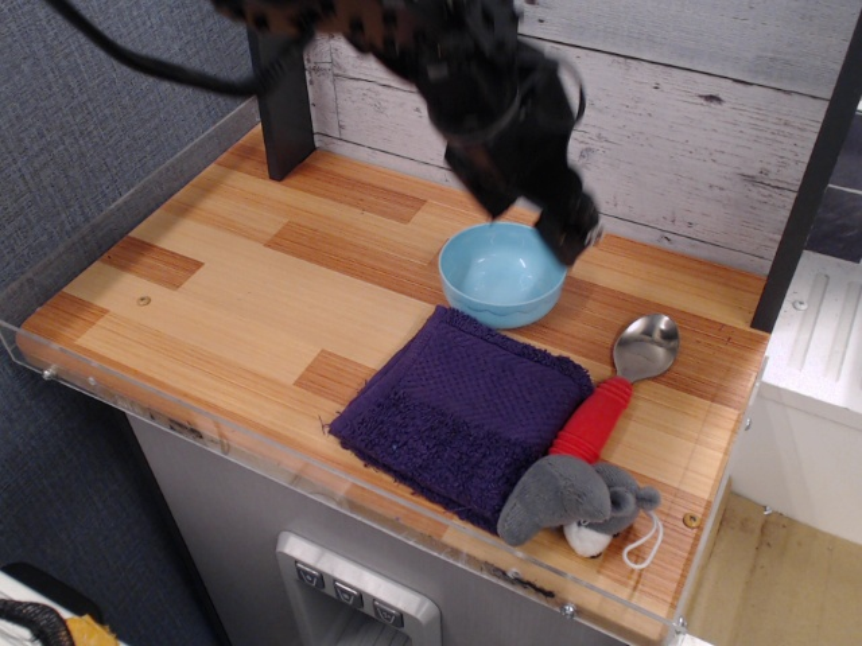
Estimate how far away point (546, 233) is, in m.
0.380
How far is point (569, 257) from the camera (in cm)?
40.1
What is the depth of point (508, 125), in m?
0.339
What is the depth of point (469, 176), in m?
0.419
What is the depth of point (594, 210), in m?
0.386
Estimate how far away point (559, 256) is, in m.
0.402
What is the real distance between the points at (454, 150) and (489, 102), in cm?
8.8
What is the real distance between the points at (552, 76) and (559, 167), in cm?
4.2
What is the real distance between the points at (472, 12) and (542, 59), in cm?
7.0
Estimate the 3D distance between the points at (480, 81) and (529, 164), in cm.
6.8
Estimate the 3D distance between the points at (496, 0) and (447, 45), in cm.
2.4
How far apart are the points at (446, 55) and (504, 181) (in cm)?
7.4
